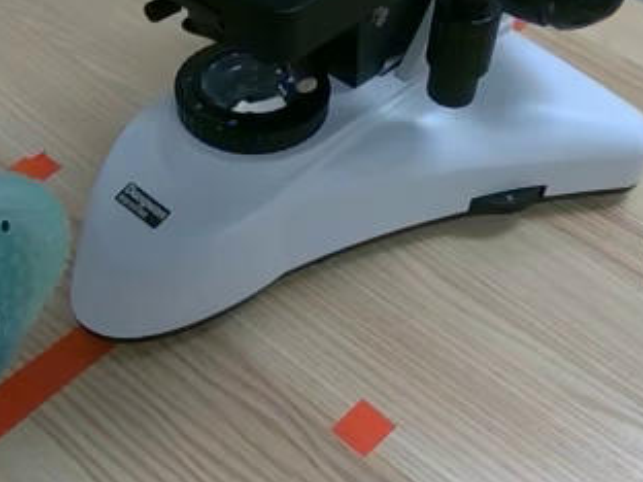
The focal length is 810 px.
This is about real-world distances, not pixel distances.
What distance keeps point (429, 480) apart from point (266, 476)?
6.5 centimetres

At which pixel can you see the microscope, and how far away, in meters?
(425,149), 0.368 meters

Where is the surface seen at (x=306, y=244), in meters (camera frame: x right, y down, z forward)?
(-0.006, 0.001, 0.361)

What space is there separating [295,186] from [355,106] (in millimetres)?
50

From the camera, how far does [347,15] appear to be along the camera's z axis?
0.750ft

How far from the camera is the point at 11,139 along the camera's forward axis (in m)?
0.436

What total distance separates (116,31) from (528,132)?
0.261m

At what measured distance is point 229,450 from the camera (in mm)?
330

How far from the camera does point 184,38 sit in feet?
1.637

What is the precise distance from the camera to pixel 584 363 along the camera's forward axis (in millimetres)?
361

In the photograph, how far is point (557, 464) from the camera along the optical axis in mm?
329

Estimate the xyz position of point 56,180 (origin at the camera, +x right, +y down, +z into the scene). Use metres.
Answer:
(-0.131, -0.031, 0.419)

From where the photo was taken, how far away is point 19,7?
509mm

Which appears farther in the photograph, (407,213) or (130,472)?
(407,213)

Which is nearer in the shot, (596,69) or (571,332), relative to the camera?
(571,332)

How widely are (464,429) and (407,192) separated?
11.0 cm

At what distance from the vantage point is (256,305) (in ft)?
1.232

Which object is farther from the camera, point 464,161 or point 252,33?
point 464,161
